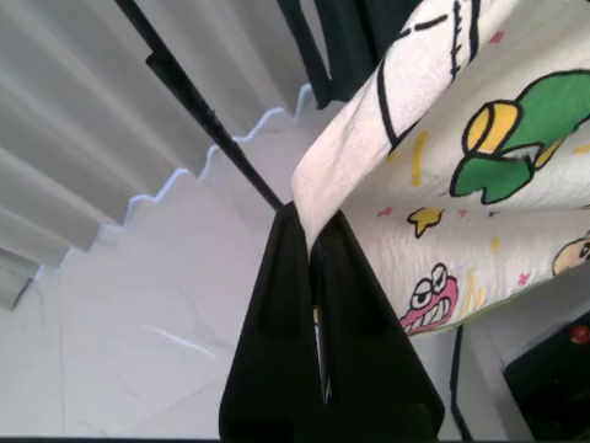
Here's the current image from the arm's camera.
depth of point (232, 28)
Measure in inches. 47.3 in, roughly.
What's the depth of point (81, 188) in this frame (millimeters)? It's about 1353 mm away.
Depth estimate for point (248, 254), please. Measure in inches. Maybe 49.0 in.
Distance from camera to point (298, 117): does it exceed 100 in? no
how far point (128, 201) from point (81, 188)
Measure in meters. About 0.194 m, straight-line.
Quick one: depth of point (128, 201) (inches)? 59.6 in from the camera.
